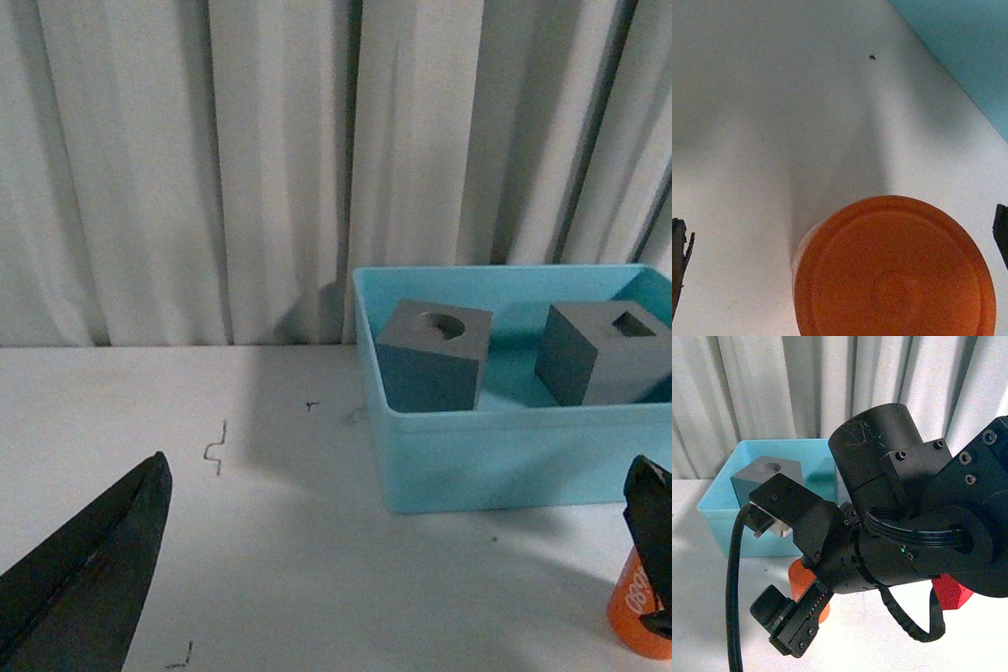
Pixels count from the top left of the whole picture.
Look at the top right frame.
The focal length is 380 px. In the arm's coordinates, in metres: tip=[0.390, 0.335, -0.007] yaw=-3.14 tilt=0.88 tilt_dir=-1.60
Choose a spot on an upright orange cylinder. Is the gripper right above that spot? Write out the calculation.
Upright orange cylinder: pixel (895, 280)
Going straight down, the gripper lands at: (824, 221)
Error right in the picture ≈ 0.014 m
Error up in the picture ≈ -0.015 m
Picture right, in the arm's axes = (cos(yaw), sin(yaw)) = (cos(-3.14), sin(-3.14)) = (-1.000, -0.002)
Picture up, in the arm's axes = (-sin(yaw), cos(yaw)) = (0.002, -1.000)
Move = error right × picture right + error up × picture up = 0.014 × (-1.000, -0.002) + (-0.015) × (0.002, -1.000) = (-0.014, 0.015) m
New position = tip + move = (0.390, 0.335) + (-0.014, 0.015) = (0.376, 0.350) m
Distance to move = √((-0.014)² + 0.015²) = 0.021 m
Lined up (within 0.02 m)? 0.021 ≥ 0.02, so no
